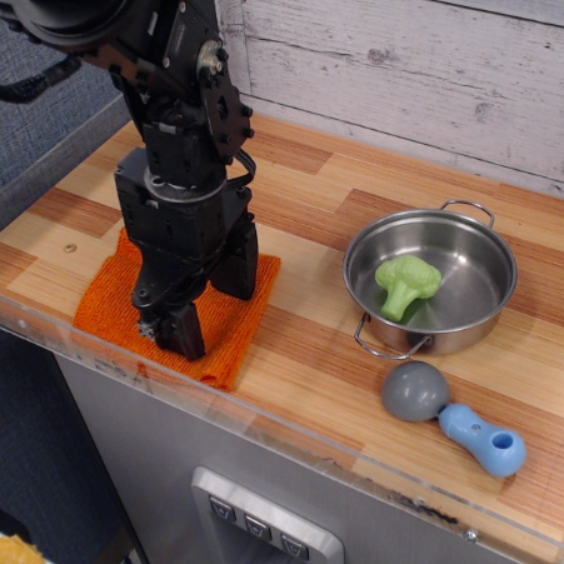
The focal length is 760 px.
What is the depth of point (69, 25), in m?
0.250
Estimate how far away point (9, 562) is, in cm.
26.1
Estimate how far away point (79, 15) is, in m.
0.242
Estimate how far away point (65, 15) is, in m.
0.243
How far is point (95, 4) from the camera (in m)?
0.242
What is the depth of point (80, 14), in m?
0.242
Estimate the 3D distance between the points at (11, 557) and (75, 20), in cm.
18.2
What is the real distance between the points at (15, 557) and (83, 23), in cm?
18.2
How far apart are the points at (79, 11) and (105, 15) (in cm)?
0.9
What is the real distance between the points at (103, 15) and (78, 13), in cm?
0.8
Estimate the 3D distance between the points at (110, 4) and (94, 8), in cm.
0.6
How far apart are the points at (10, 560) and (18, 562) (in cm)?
0.3
